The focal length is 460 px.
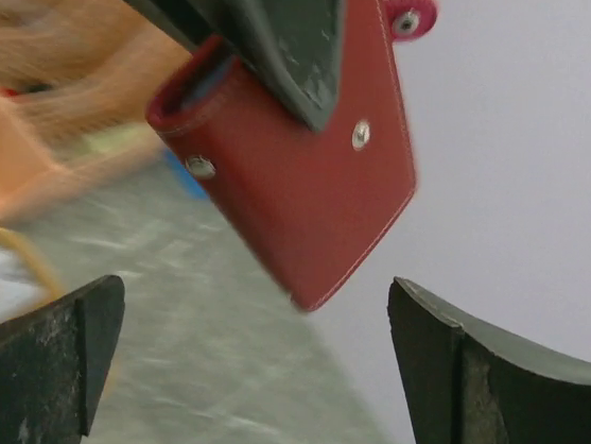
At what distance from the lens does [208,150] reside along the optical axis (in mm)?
113

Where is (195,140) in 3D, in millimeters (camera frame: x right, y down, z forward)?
(-24, -19, 110)

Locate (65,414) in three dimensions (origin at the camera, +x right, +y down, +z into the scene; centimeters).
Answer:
(-5.2, 4.4, 10.1)

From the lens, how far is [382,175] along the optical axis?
0.168 m

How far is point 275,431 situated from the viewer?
0.618 metres

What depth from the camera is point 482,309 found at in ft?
2.364

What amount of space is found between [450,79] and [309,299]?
0.573 meters

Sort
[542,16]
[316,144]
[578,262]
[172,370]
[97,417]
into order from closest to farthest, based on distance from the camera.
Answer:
[316,144]
[97,417]
[172,370]
[542,16]
[578,262]

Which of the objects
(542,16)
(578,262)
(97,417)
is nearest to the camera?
(97,417)

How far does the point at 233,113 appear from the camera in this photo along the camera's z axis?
0.371ft

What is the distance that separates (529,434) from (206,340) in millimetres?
569

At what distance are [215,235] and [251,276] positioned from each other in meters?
0.090

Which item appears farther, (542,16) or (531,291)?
(531,291)

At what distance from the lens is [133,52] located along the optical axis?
54.7 cm

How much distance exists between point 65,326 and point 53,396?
15 millimetres

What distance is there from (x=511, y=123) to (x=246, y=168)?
610 mm

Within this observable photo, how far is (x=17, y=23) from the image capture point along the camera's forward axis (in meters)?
0.623

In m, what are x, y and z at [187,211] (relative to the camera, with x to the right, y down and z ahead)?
(-0.168, -0.015, 0.703)

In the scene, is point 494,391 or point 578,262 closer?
point 494,391

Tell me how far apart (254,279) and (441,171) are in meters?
0.336

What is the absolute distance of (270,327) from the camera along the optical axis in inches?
28.43

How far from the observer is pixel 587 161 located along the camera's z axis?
24.37 inches

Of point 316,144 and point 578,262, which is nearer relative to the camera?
point 316,144
